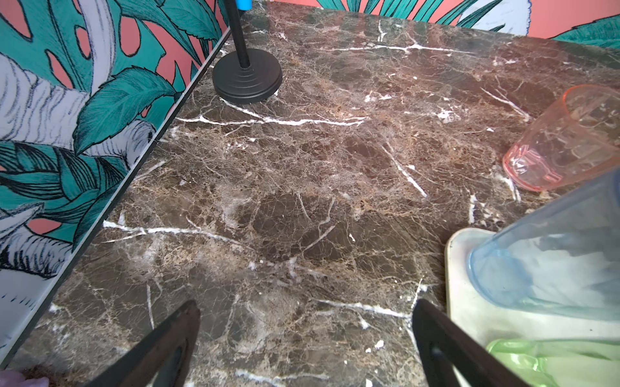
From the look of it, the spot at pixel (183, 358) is 3 inches from the camera.
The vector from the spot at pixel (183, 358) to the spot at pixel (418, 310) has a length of 4 inches.
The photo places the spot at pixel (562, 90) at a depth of 14 inches.
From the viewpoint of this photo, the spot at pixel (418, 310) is 4 inches away.
